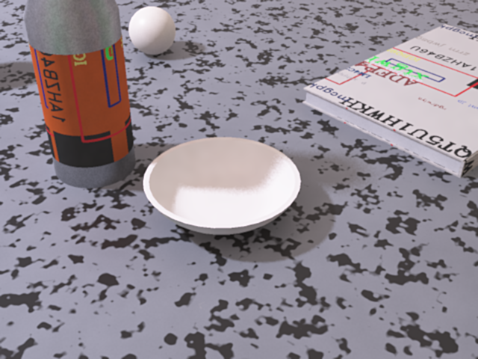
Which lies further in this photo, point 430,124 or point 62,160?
point 430,124

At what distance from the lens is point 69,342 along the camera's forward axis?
27.0 centimetres

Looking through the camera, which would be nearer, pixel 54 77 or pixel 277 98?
pixel 54 77

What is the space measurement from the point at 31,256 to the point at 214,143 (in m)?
0.126

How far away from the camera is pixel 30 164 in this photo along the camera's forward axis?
0.385 m

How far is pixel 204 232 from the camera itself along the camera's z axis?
312mm

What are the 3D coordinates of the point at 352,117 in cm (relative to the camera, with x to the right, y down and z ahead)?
(8.0, -4.3, 42.6)

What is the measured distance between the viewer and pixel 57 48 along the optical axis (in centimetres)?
31.3

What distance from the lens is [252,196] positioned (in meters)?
0.353

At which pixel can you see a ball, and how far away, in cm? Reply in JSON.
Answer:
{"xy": [151, 30], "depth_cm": 49.9}

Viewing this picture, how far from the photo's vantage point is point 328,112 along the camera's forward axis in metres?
0.441

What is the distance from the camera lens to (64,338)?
0.272 m

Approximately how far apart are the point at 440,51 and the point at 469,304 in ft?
0.911

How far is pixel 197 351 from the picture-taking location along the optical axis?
26.6 centimetres

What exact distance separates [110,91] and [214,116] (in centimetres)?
11.5

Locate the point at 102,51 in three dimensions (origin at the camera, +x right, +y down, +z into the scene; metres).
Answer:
(-0.073, -0.068, 0.322)

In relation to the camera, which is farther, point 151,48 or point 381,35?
point 381,35

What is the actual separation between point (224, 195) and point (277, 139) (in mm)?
78
